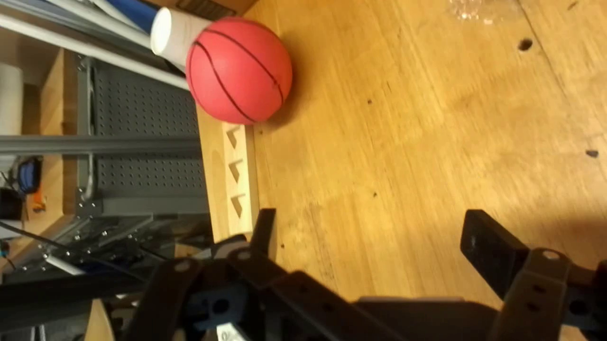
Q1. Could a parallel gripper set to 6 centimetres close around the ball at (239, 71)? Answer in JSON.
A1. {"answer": false}

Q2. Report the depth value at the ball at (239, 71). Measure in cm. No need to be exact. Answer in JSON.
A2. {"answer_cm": 35}

